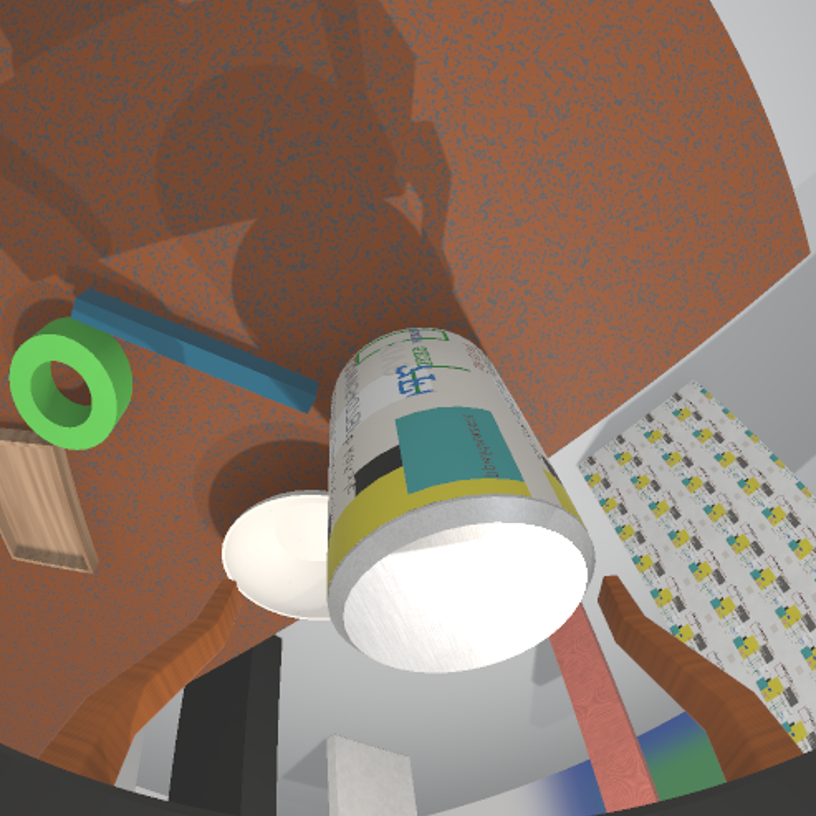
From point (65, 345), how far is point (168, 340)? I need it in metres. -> 0.044
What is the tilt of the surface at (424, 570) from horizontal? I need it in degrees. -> 0
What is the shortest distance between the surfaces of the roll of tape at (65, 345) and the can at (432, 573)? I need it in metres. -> 0.090
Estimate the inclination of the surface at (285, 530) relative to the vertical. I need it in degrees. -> 89
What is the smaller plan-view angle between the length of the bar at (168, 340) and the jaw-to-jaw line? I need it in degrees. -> 31
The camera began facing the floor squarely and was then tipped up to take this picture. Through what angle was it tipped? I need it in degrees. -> 31
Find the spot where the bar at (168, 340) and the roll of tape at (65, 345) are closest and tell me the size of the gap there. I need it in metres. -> 0.005
